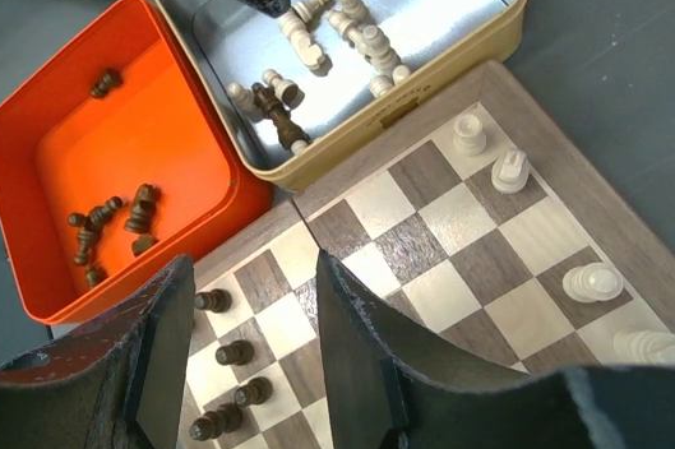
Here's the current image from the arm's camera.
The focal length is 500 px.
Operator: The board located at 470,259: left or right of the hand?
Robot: Right!
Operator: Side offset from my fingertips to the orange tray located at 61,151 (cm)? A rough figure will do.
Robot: 18 cm to the left.
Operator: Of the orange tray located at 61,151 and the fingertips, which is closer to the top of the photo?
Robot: The orange tray located at 61,151.
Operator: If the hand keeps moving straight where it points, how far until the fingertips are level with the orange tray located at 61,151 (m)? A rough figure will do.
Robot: Approximately 0.23 m.
